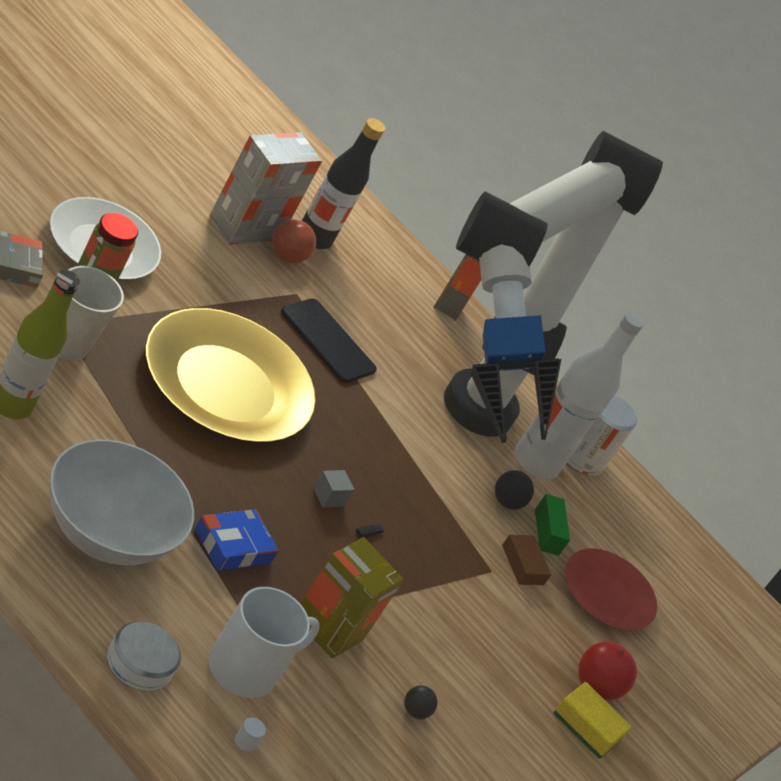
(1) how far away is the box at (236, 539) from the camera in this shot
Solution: 2.89 m
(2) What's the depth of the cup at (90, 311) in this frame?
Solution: 2.96 m
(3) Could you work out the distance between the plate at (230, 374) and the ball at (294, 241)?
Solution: 0.29 m
